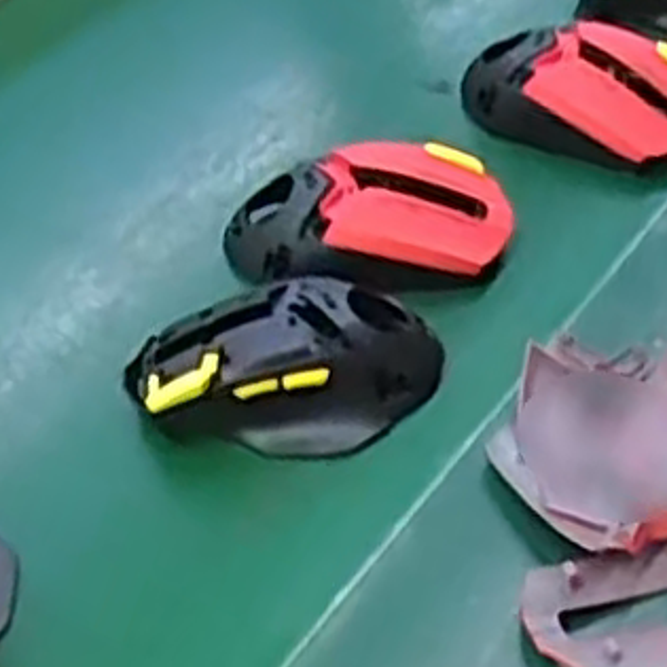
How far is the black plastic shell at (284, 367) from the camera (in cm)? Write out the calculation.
Edges: (123, 371), (443, 371)
Real size ≈ 12.1 cm
Size in the image = 443 − 123 = 320 px
Focal length ≈ 1320 px
Depth = focal length × real size / size in the image = 1320 × 12.1 / 320 = 49.9 cm
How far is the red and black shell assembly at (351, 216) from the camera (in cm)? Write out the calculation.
Edges: (226, 225), (514, 225)
Real size ≈ 12.1 cm
Size in the image = 514 − 226 = 288 px
Depth = focal length × real size / size in the image = 1320 × 12.1 / 288 = 55.5 cm
